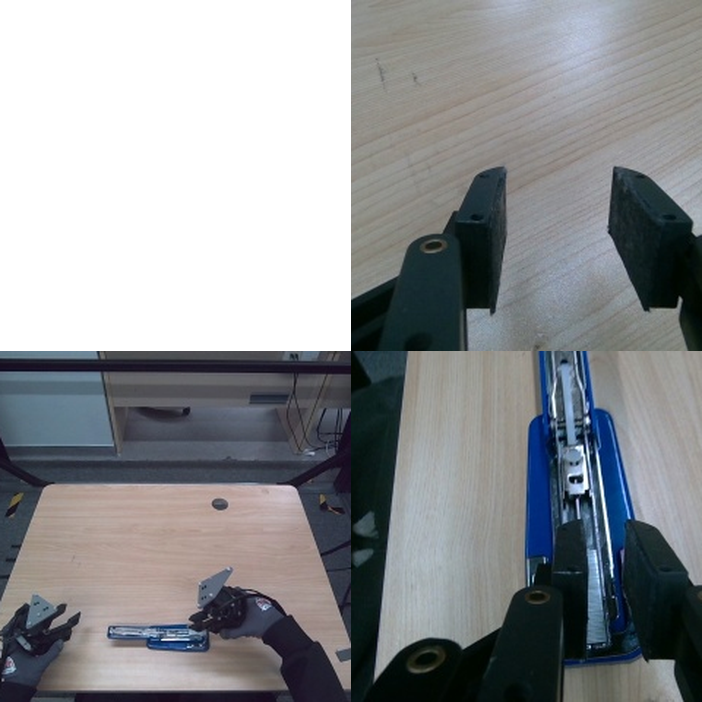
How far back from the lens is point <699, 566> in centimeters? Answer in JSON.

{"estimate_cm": 15}

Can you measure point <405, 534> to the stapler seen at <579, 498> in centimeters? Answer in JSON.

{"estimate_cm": 10}

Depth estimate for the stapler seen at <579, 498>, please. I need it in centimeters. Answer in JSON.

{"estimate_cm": 14}

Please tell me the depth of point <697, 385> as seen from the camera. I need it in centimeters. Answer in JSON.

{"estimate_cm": 18}

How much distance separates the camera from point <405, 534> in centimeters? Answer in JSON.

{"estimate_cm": 19}

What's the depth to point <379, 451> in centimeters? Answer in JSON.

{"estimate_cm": 30}

